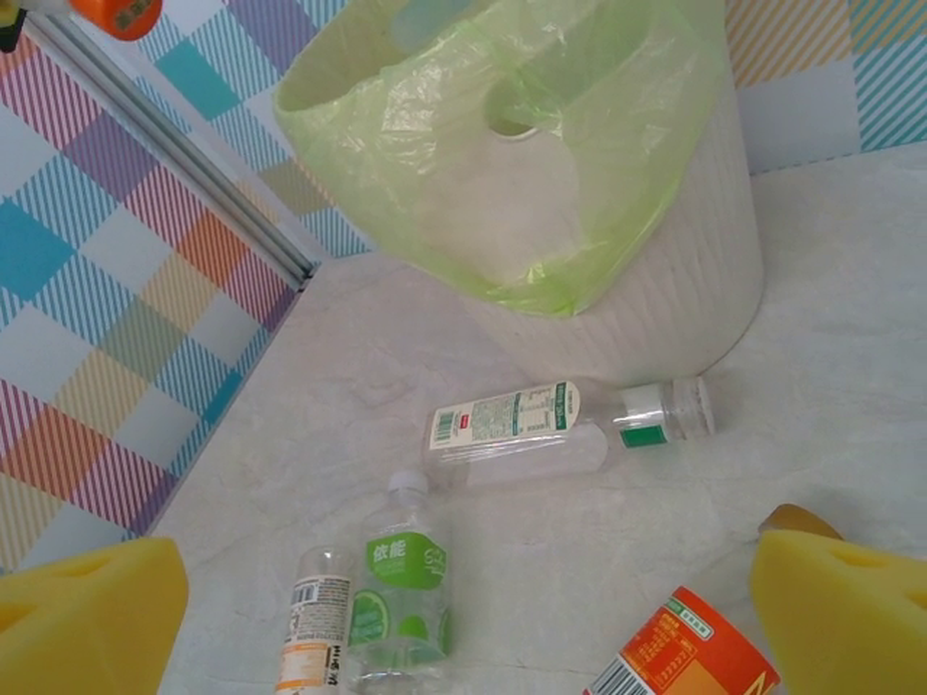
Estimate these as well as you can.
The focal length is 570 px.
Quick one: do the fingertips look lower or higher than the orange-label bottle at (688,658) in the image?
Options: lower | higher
higher
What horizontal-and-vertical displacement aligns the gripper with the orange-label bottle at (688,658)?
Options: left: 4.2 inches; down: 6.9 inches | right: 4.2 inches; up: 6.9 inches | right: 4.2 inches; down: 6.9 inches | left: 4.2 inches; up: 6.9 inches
right: 4.2 inches; down: 6.9 inches
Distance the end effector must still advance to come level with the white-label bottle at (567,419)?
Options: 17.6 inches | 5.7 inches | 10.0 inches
10.0 inches
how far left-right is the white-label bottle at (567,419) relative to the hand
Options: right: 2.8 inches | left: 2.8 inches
right: 2.8 inches
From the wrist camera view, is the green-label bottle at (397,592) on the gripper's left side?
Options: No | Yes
Yes
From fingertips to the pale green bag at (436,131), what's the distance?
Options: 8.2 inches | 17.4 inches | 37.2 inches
8.2 inches
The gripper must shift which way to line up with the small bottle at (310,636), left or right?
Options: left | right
left
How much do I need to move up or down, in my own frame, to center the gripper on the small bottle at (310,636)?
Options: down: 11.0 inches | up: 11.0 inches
down: 11.0 inches
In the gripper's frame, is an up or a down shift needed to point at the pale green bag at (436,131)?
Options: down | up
up
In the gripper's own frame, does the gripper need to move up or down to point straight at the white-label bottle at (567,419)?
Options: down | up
down
